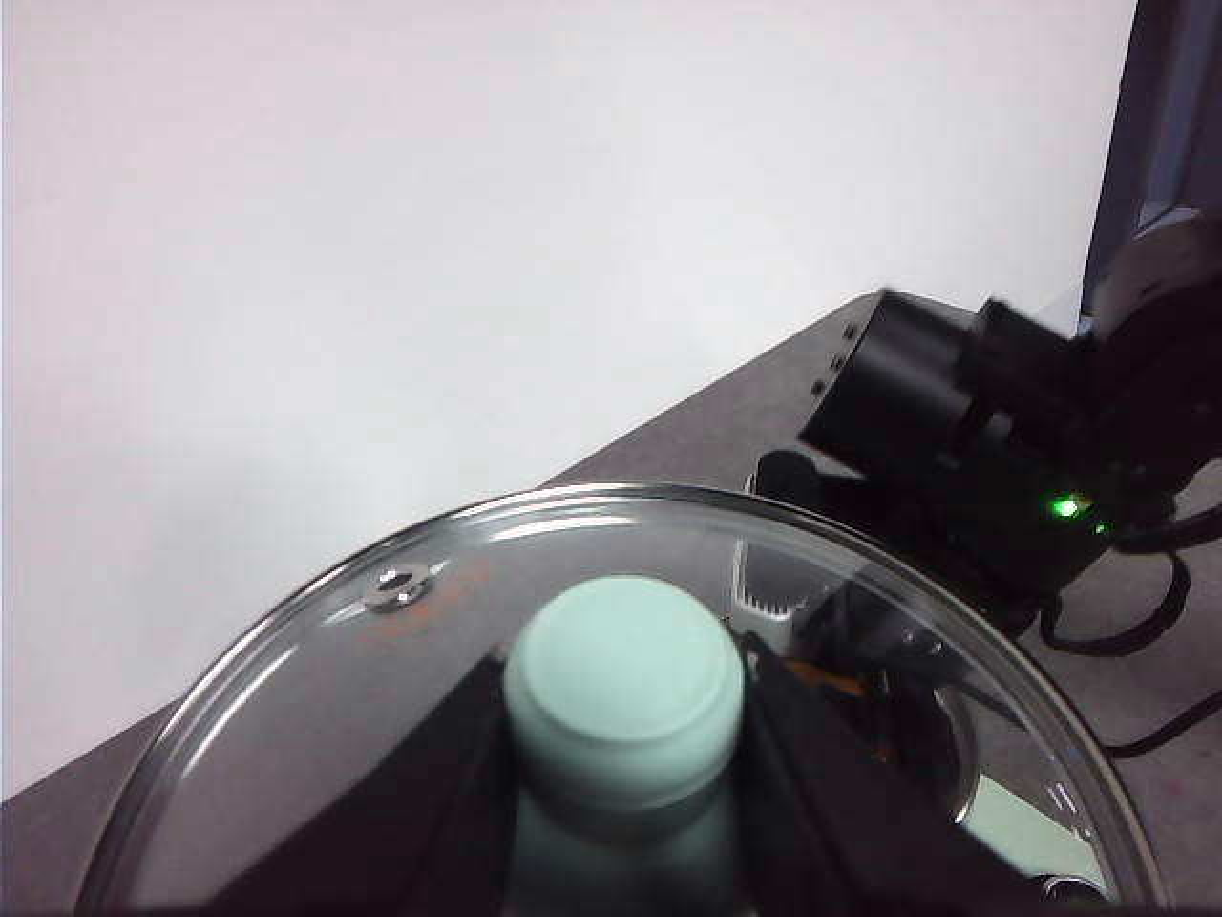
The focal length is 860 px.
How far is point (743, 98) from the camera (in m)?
0.803
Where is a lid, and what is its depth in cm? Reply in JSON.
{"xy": [325, 686], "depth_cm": 15.4}
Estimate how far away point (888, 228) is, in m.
1.052
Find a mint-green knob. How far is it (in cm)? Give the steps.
Location: (621, 673)
Opposite edges: (506, 693), (741, 693)
Size in pixels = 741 - 506 = 235 px
True size: about 2.8 cm
Depth = focal length * true size / size in pixels = 860 * 2.8 / 235 = 10.2 cm
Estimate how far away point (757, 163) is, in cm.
85.1
